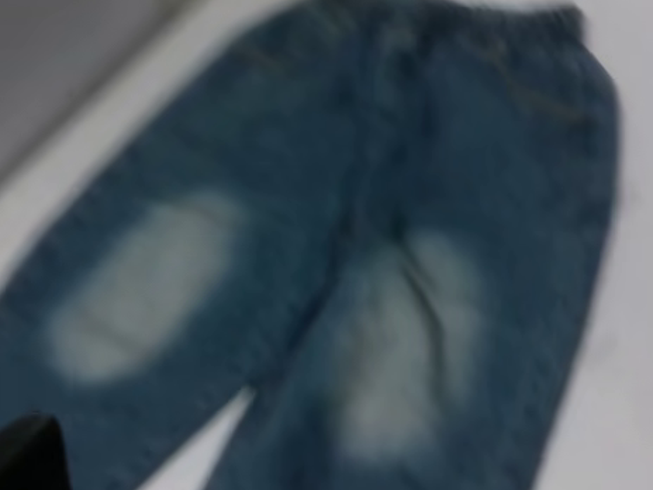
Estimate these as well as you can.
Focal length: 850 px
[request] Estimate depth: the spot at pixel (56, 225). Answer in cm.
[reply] 54.7
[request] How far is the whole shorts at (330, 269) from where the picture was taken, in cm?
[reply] 51.0
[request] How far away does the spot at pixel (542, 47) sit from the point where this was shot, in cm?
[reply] 56.8
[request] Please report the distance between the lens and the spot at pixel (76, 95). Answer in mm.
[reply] 581
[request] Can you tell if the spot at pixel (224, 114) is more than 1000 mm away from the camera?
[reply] No.
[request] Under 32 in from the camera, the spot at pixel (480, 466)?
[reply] Yes.
